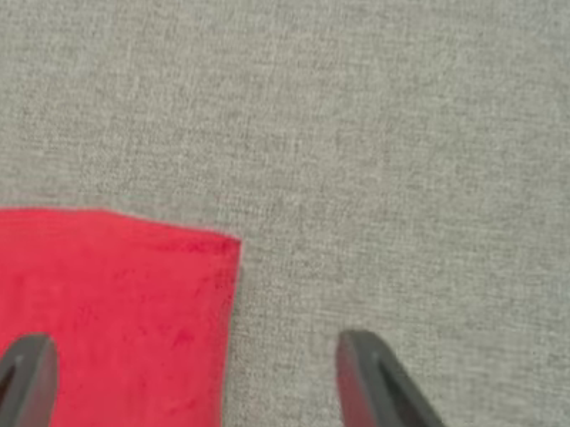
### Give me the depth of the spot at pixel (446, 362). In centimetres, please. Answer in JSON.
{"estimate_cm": 19.4}

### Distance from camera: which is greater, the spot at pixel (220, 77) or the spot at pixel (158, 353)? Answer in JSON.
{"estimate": "spot at pixel (220, 77)"}

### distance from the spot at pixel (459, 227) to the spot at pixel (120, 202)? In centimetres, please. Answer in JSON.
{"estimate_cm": 9.8}

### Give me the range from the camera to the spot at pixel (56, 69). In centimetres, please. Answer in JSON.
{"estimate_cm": 22.8}

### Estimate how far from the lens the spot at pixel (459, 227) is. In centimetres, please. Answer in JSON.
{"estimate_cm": 21.1}

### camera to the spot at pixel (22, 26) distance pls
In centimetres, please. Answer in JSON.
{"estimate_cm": 23.6}

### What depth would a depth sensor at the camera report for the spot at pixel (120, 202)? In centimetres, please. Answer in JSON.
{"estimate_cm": 20.8}

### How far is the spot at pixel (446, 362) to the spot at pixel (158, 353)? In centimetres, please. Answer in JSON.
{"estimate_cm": 7.8}

